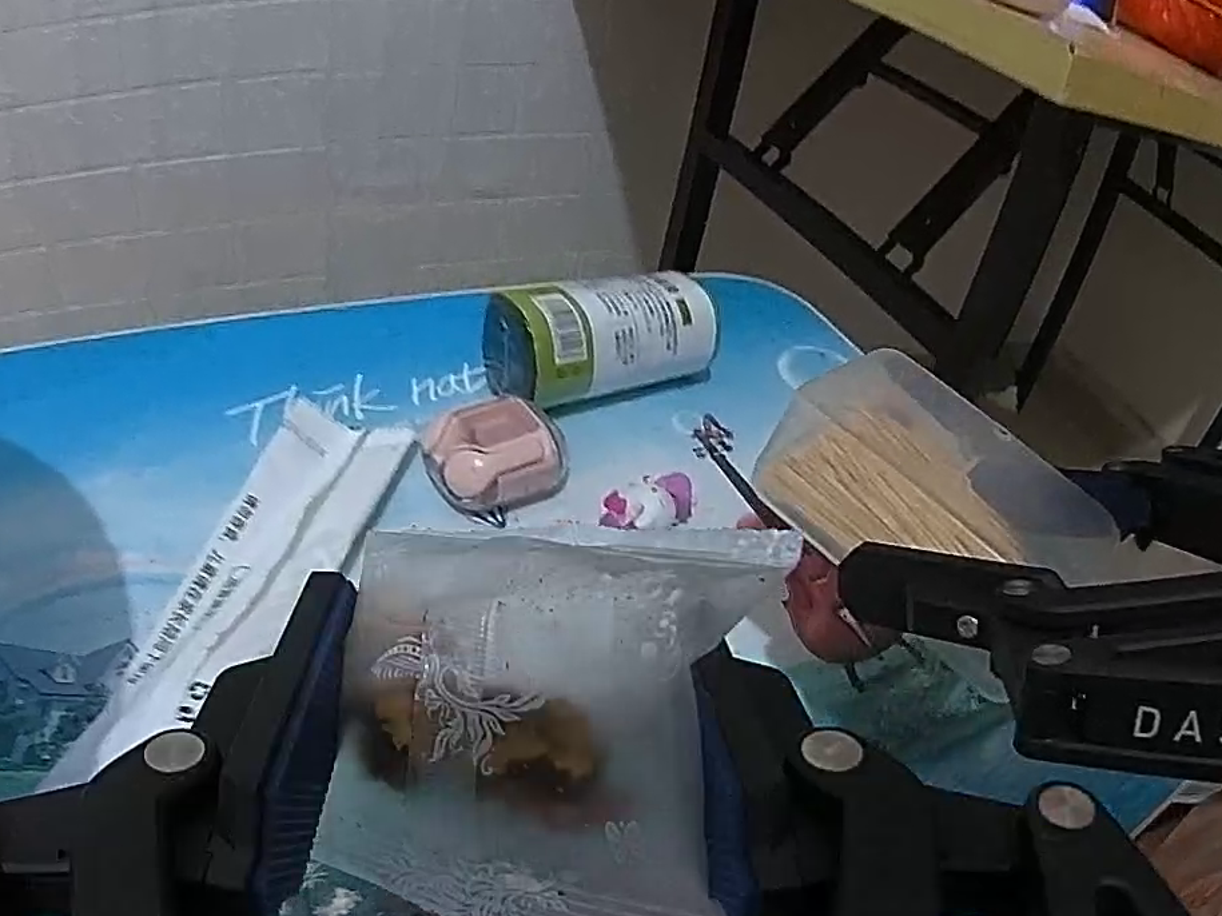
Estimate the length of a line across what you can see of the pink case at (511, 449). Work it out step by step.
Actual size ≈ 4.7 cm
Opposite edges: (432, 483), (556, 430)
Apparent size = √((556 − 432)² + (483 − 430)²) = 135 px
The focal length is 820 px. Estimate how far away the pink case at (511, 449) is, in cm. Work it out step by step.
Distance from the camera = focal length × actual size ÷ apparent size = 820 × 4.7 ÷ 135 = 28.5 cm
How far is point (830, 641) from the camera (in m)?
0.251
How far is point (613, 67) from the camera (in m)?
0.827
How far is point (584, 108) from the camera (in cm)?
84.9
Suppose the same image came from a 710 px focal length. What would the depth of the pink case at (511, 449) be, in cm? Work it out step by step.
Distance from the camera = focal length × actual size ÷ apparent size = 710 × 4.7 ÷ 135 = 24.7 cm
